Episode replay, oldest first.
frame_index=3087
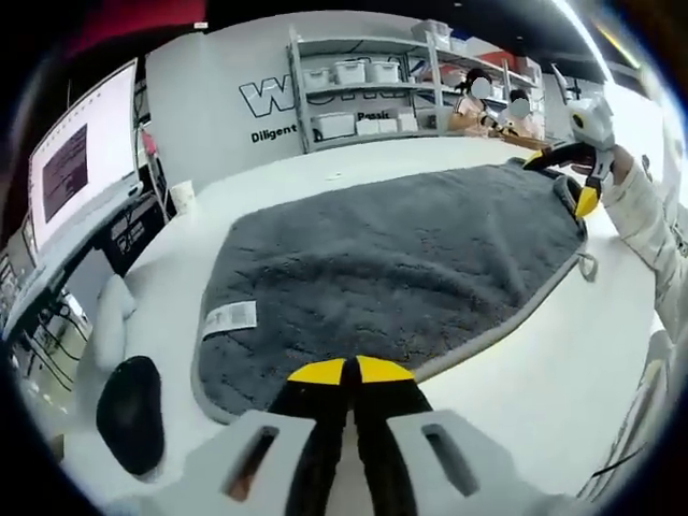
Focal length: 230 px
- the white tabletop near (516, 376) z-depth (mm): 92
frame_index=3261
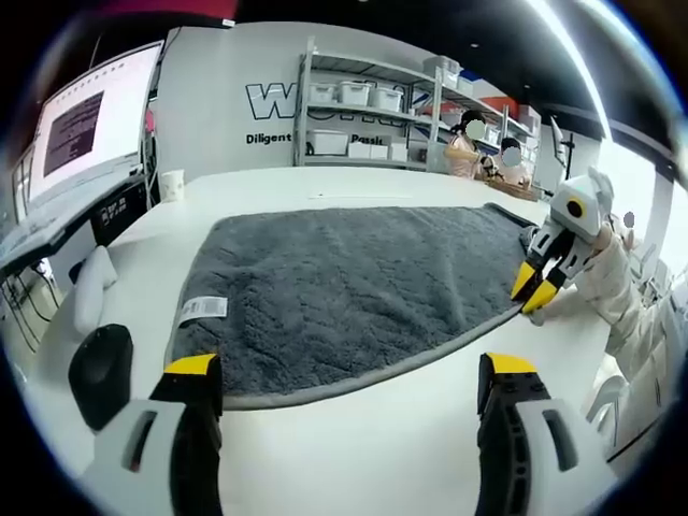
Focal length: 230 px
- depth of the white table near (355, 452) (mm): 92
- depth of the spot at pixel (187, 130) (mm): 1780
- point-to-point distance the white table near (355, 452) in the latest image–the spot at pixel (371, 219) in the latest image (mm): 348
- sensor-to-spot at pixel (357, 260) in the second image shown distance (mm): 267
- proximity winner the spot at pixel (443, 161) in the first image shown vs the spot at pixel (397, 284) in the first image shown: spot at pixel (397, 284) in the first image shown
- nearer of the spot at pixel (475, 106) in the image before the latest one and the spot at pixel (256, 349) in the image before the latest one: spot at pixel (256, 349) in the image before the latest one
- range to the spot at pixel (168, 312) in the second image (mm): 161
